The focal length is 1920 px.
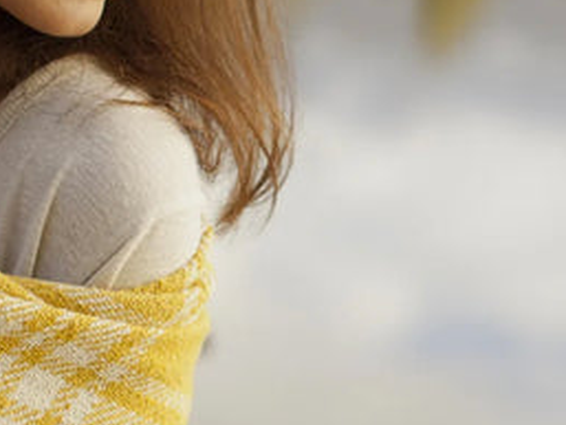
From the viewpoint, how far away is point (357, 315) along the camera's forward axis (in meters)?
9.40

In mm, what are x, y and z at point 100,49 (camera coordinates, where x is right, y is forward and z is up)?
(-110, 1153, 98)

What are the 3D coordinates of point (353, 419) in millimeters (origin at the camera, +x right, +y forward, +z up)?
(320, 8707, -934)

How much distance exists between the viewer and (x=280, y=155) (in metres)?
1.25

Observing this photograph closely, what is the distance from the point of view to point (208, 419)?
8866 mm

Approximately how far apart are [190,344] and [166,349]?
4cm

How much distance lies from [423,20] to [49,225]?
8.34 metres

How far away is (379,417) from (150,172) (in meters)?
7.78

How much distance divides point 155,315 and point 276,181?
0.22 metres

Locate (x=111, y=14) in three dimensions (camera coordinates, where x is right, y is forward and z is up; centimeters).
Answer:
(-11, 119, 12)

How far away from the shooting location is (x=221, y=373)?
31.2 ft

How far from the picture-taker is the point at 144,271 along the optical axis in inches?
41.7

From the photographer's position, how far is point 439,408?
9.00 metres

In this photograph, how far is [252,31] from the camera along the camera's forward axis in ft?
4.13

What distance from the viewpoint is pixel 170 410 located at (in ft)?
3.53

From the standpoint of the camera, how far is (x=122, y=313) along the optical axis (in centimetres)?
103
